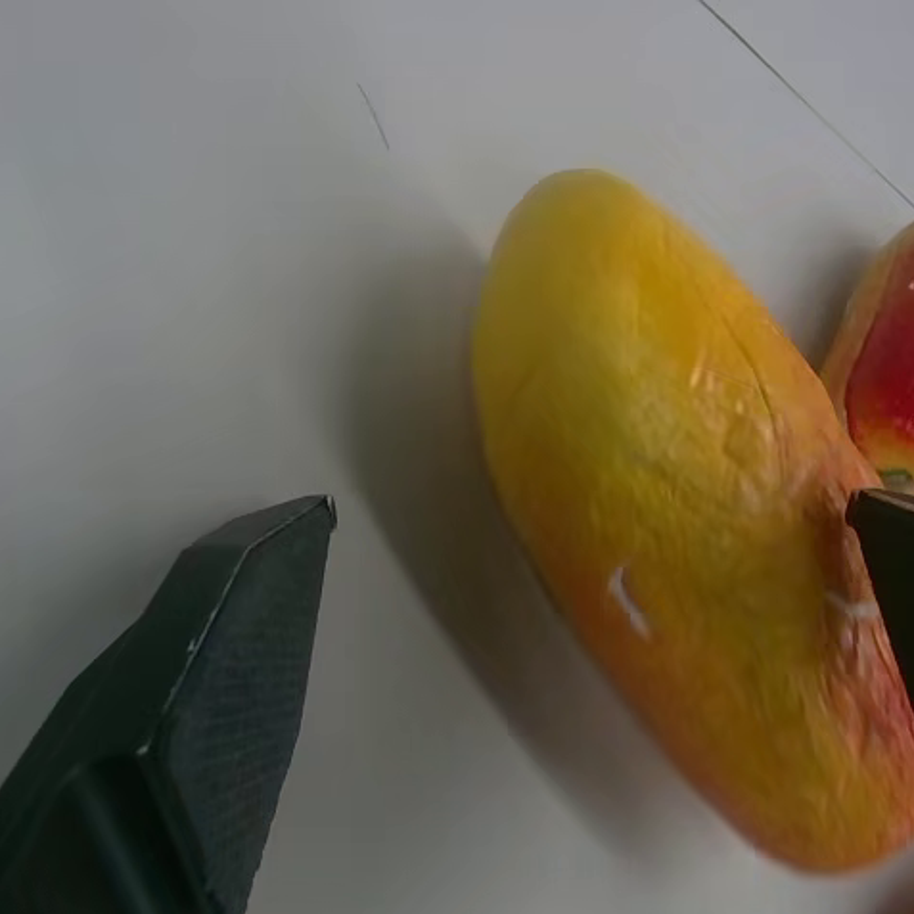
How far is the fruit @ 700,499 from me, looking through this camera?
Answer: 0.089 m
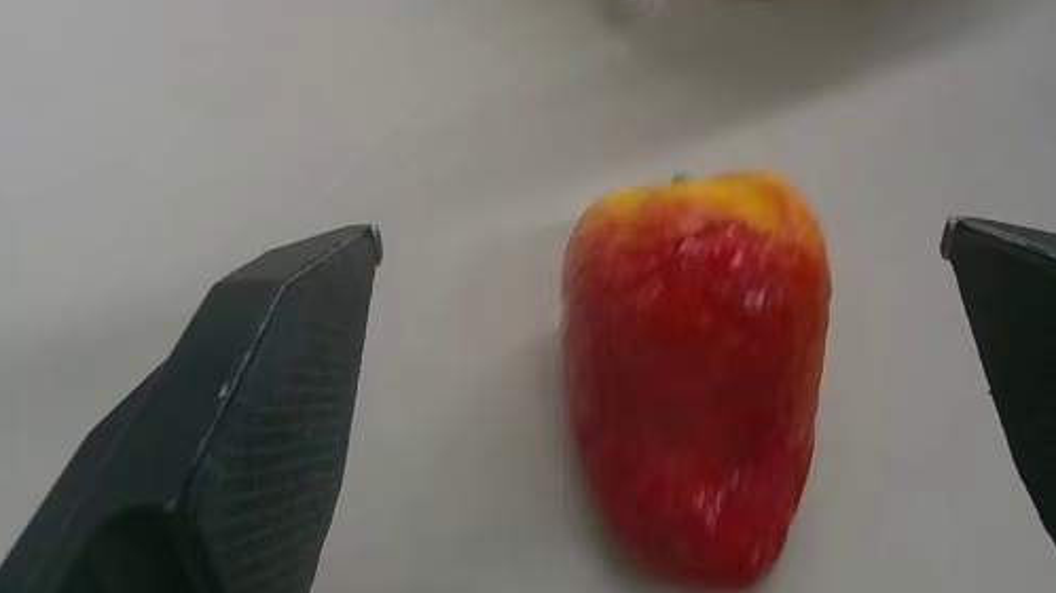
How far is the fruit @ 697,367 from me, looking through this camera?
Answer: 0.127 m
